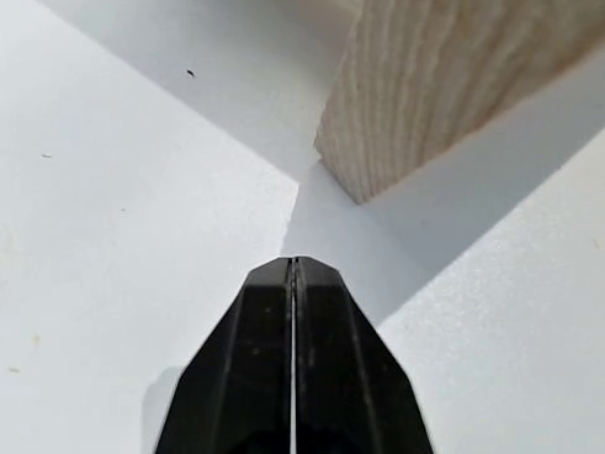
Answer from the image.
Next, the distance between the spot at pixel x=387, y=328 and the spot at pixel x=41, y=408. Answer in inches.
4.0 in
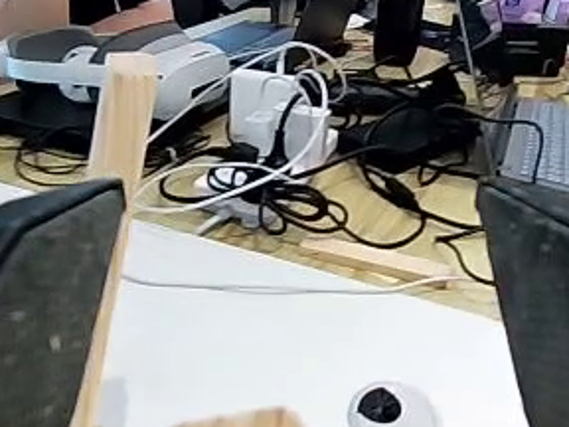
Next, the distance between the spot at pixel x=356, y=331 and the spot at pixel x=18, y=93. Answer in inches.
24.0 in
